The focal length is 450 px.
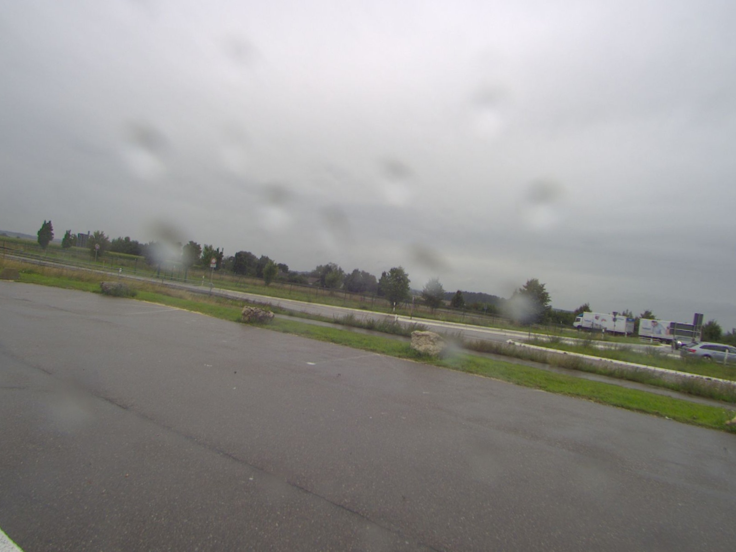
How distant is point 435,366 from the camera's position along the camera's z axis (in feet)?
32.3

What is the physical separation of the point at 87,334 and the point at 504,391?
7738mm

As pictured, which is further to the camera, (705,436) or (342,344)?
(342,344)

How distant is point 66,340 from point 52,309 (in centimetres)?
449

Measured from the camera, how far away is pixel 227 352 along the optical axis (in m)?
8.30

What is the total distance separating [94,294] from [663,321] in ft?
257

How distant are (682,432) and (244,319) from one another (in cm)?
1053

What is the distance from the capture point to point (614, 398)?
8.65m

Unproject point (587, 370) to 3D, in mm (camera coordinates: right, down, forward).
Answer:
(9851, 4118, 20754)

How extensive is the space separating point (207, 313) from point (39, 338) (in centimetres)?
731

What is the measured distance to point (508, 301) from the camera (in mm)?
66889

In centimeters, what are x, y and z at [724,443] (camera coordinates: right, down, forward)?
(495, 224, 646)

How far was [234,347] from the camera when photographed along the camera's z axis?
886 cm

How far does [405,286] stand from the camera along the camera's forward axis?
48.3 metres

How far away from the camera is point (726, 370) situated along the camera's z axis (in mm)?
25628

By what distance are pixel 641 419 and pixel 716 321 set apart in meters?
88.6

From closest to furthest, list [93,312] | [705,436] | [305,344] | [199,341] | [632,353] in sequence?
[705,436] → [199,341] → [305,344] → [93,312] → [632,353]

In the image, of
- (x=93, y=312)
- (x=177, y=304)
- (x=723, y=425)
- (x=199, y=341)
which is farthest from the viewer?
(x=177, y=304)

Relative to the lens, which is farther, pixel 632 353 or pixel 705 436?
pixel 632 353

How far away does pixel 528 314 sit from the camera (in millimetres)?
53221

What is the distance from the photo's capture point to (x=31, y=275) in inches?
735

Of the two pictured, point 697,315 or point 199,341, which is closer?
point 199,341

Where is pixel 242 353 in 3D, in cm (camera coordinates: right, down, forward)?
(-235, 140, 833)
